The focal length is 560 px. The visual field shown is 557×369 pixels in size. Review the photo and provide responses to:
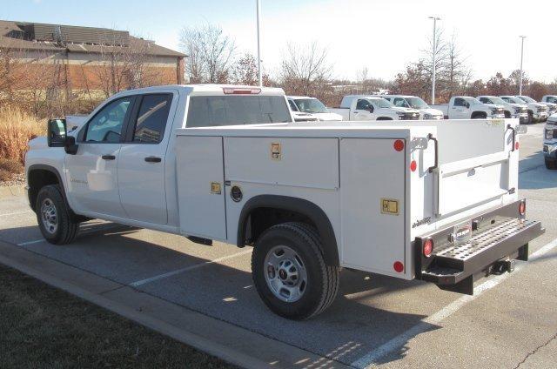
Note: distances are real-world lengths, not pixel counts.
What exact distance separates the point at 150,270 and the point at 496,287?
3.83 meters

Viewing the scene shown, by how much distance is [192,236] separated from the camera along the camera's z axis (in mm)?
5785

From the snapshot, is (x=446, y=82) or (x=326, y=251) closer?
(x=326, y=251)

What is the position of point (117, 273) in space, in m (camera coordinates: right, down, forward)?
(-1.87, 1.03, 6.53)

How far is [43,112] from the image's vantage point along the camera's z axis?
20609 millimetres

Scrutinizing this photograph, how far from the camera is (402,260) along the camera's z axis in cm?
410

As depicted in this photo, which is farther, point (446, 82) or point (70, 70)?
point (446, 82)

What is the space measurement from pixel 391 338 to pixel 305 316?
2.42 feet

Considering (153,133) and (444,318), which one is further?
(153,133)

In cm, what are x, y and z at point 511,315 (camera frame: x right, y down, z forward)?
(203, 114, 491)

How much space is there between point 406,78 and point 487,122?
50238 mm

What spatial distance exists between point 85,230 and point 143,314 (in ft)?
12.9

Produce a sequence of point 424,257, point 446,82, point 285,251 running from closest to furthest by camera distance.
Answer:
point 424,257 < point 285,251 < point 446,82

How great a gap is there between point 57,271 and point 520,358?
5043 mm

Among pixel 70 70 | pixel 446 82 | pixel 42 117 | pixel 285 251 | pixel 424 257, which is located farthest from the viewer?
pixel 446 82

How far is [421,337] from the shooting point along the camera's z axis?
455 centimetres

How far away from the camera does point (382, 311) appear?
5.14 metres

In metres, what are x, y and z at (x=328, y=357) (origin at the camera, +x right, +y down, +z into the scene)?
(0.38, 1.31, 4.26)

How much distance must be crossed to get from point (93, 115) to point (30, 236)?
2545 mm

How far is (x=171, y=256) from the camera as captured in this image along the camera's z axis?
23.6 ft

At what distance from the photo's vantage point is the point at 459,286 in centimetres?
432

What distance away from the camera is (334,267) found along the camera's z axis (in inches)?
183

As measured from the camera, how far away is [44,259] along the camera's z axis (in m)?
7.11
